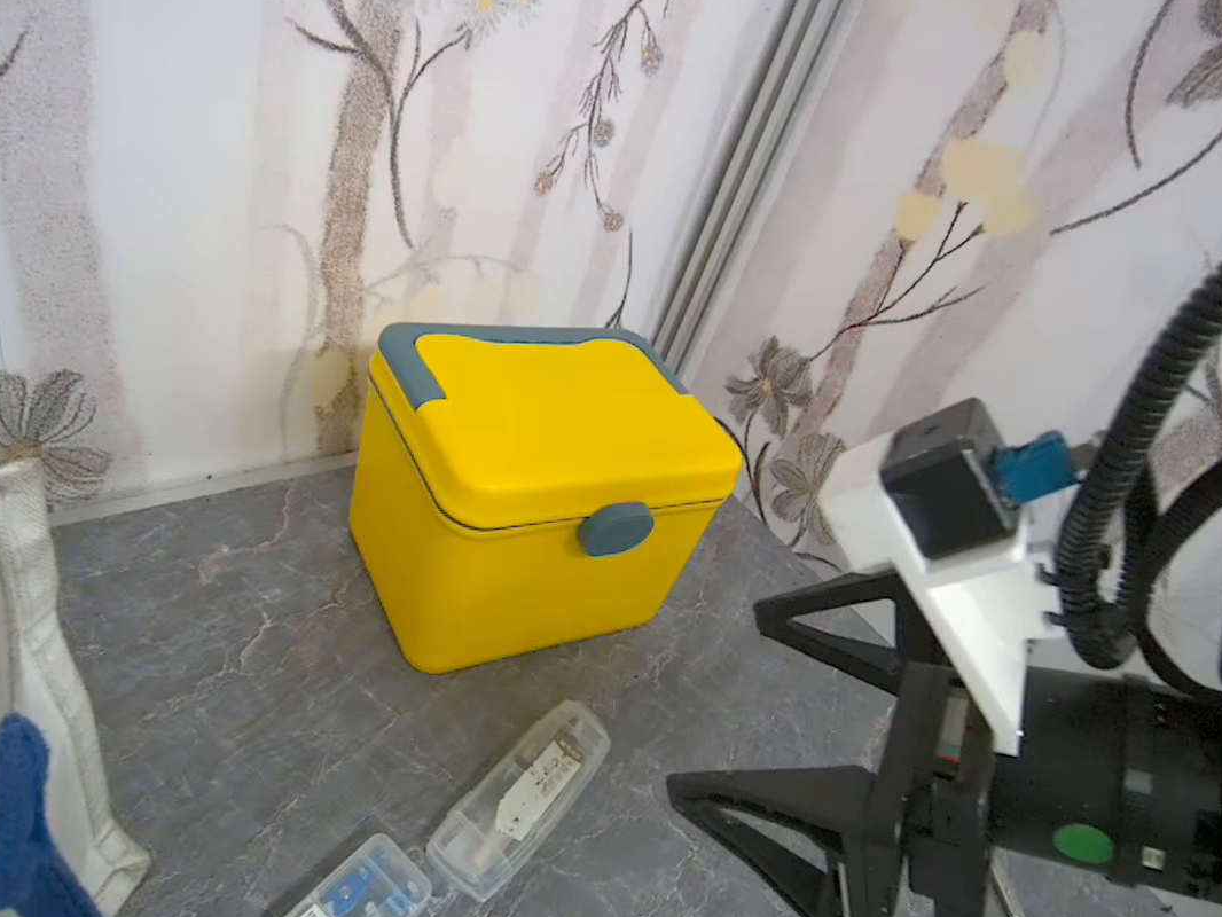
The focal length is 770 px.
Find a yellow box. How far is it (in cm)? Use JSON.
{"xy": [542, 465], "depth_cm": 40.4}
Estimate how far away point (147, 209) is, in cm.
43.3
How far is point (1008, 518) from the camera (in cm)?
19.0
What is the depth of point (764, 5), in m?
0.643
